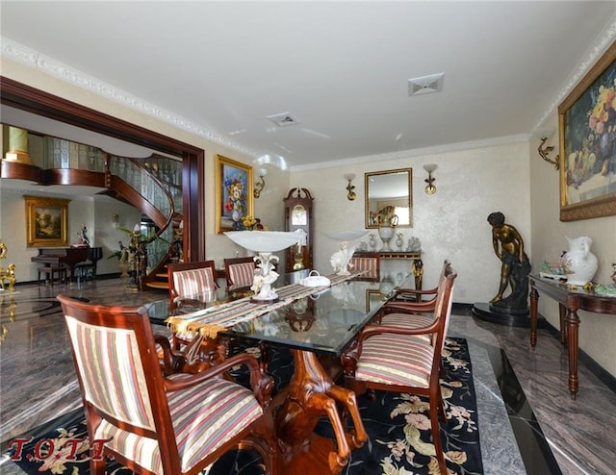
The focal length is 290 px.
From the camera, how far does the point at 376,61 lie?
7.83ft

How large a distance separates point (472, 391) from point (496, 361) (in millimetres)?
733

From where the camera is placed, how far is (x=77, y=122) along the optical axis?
8.82ft

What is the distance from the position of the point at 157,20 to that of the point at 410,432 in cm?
306

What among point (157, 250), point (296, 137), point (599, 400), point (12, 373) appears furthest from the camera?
point (157, 250)

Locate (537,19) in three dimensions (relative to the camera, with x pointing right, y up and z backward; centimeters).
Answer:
(156, 149, -195)

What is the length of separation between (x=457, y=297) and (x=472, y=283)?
1.04 feet

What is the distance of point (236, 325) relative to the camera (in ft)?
4.55

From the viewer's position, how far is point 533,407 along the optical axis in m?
1.87

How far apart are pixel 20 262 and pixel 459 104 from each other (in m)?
10.6

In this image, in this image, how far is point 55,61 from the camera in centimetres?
237

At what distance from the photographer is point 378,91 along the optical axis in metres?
2.89

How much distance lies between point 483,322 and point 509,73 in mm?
2903

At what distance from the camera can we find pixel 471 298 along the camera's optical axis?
4.49m

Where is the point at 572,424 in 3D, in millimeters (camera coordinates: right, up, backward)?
(1570, -1112, -1697)

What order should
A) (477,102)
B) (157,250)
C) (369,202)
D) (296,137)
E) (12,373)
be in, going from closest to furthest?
(12,373) → (477,102) → (296,137) → (369,202) → (157,250)

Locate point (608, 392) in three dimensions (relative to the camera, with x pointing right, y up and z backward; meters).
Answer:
(2.14, -1.11, -2.03)

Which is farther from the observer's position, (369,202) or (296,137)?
(369,202)

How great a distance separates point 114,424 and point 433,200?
15.7 ft

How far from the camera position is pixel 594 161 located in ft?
7.61

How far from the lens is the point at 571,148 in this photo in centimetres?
276

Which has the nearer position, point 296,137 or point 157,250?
point 296,137
